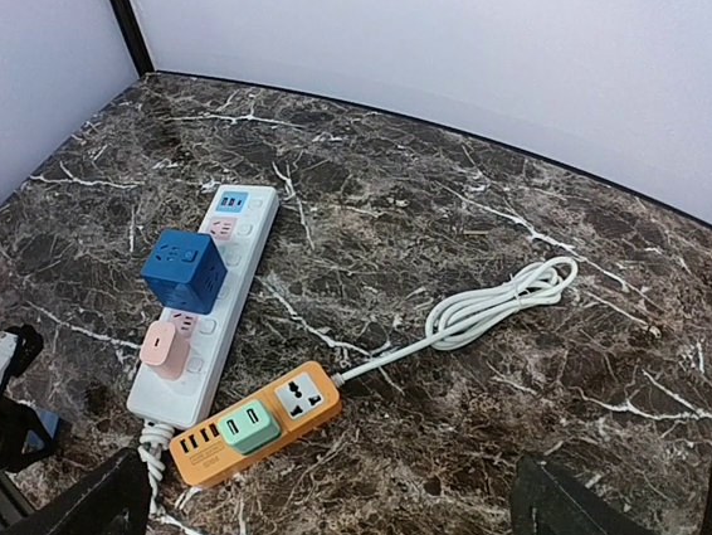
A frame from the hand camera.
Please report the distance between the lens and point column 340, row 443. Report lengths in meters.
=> 0.368 meters or so.
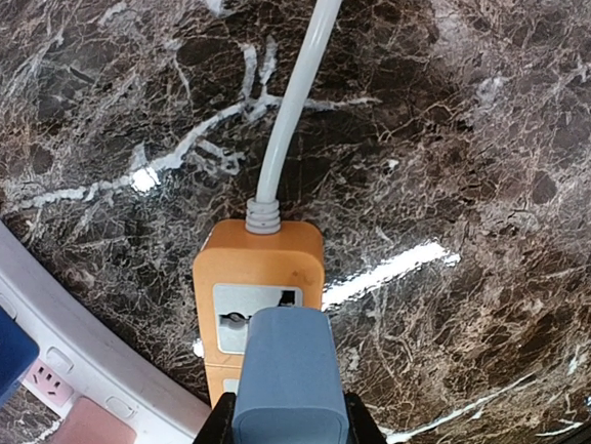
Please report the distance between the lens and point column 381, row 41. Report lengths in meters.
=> 0.124 meters or so.
